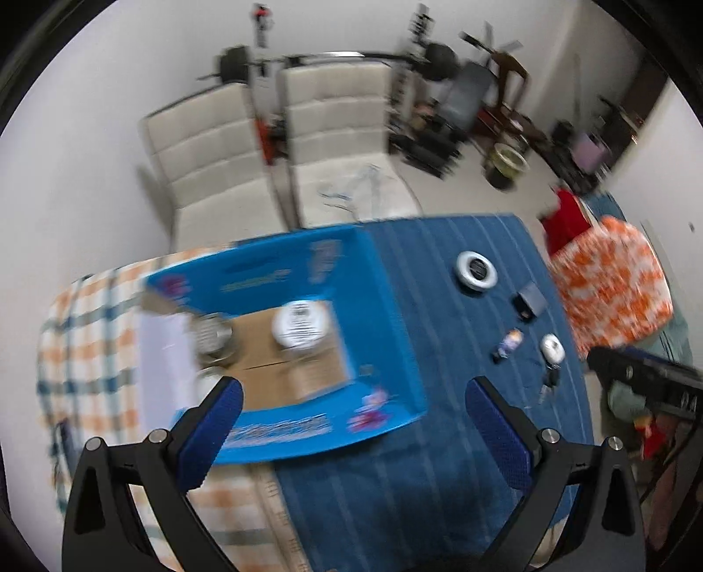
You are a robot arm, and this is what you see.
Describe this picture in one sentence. A two-fingered gripper is open above a shallow blue box holding a few round containers, with some small items to its right and exercise equipment in the background.
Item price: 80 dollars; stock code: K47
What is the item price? 80 dollars
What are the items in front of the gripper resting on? They are on a table covered with a dark blue striped cloth and a checked cloth.
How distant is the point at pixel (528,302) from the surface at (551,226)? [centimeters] 149cm
